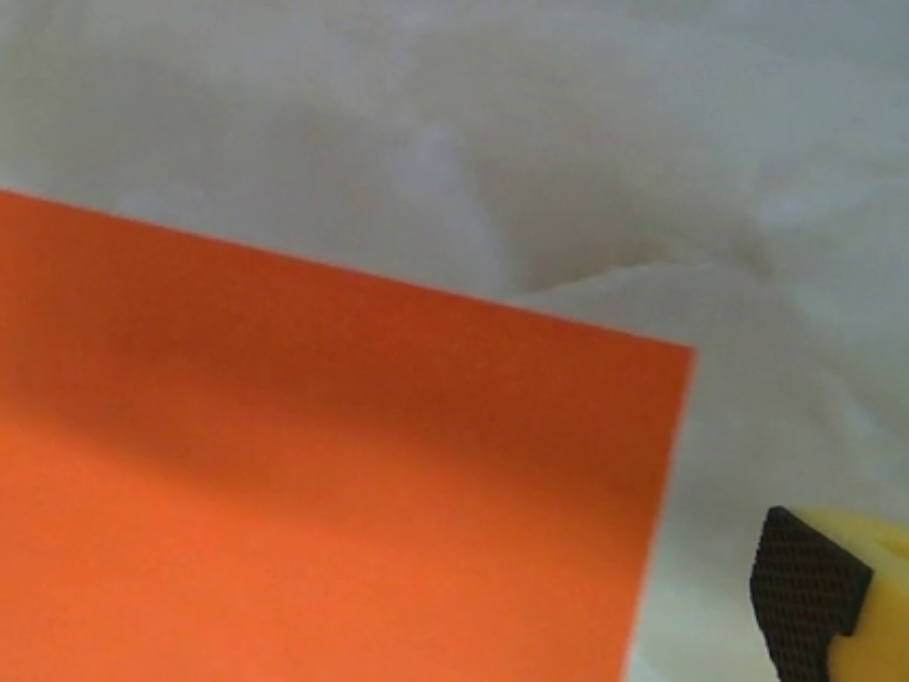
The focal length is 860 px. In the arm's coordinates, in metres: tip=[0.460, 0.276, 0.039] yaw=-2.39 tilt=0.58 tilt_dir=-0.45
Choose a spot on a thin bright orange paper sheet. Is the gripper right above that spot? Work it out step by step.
Thin bright orange paper sheet: at (238, 491)
Spot straight below the gripper: (389, 498)
Gap right in the picture ~ -0.022 m
Gap up in the picture ~ 0.000 m
Picture right, in the arm's axes = (cos(yaw), sin(yaw)) = (cos(-2.39), sin(-2.39)) = (-0.731, -0.683)
Picture up, in the arm's axes = (-sin(yaw), cos(yaw)) = (0.683, -0.731)
Move = gap right * picture right + gap up * picture up = -0.022 * (-0.731, -0.683) + 0.000 * (0.683, -0.731) = (0.016, 0.015) m
Target = tip + move = (0.460, 0.276) + (0.016, 0.015) = (0.476, 0.291) m
Length of the move = sqrt(0.016**2 + 0.015**2) = 0.022 m
Lined up (within 0.02 m)? 0.022 >= 0.02, so no
